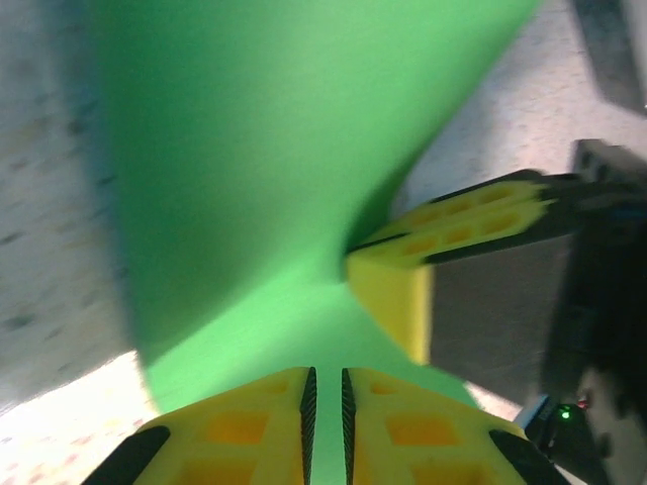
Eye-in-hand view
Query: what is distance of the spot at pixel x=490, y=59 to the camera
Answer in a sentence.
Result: Measured from the camera, the spot at pixel x=490, y=59 is 16.7 cm away.
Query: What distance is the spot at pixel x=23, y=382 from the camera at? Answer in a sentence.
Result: The spot at pixel x=23, y=382 appears at a camera distance of 8.3 cm.
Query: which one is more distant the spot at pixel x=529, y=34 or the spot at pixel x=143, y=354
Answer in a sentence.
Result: Of the two, the spot at pixel x=529, y=34 and the spot at pixel x=143, y=354, the farther is the spot at pixel x=529, y=34.
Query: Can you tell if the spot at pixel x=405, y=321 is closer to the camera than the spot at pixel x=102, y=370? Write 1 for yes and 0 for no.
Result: 0
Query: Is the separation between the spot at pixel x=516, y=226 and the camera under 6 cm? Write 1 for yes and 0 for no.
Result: 0
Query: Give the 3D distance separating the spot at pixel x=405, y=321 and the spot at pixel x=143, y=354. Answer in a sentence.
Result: The segment joining the spot at pixel x=405, y=321 and the spot at pixel x=143, y=354 has a length of 7.3 cm.
